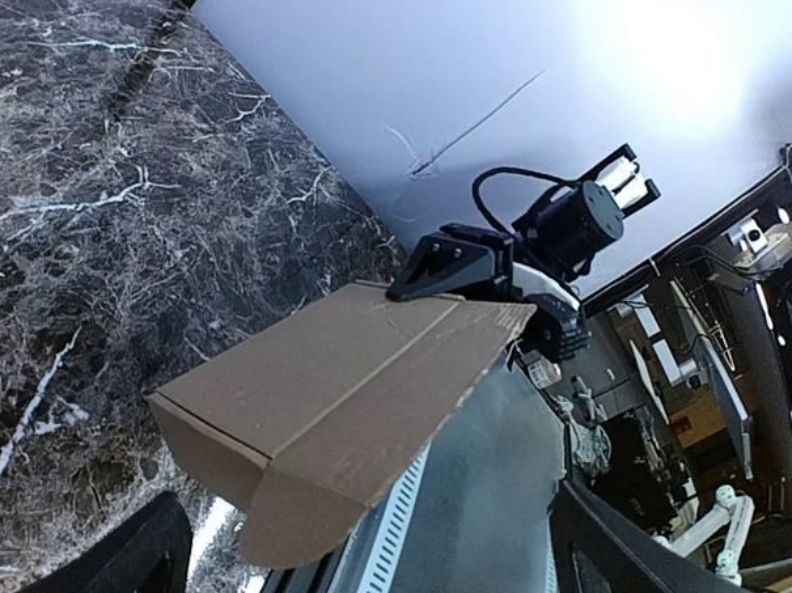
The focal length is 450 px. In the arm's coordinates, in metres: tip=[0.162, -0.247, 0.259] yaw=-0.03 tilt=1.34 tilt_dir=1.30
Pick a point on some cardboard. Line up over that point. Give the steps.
Cardboard: at (299, 426)
Where the gripper would land: (93, 564)
Error right in the image ~ 0.023 m
Error up in the image ~ 0.058 m
Image right, in the arm's axes = (cos(yaw), sin(yaw)) = (cos(-0.03), sin(-0.03)) = (1.000, -0.030)
Image up, in the arm's axes = (-sin(yaw), cos(yaw)) = (0.030, 1.000)
Move = error right * image right + error up * image up = 0.023 * (1.000, -0.030) + 0.058 * (0.030, 1.000) = (0.025, 0.057) m
New position = tip + move = (0.162, -0.247) + (0.025, 0.057) = (0.187, -0.190) m
Length of the move = sqrt(0.025**2 + 0.057**2) = 0.062 m
Lined up before moving (within 0.02 m)? 0.062 >= 0.02, so no
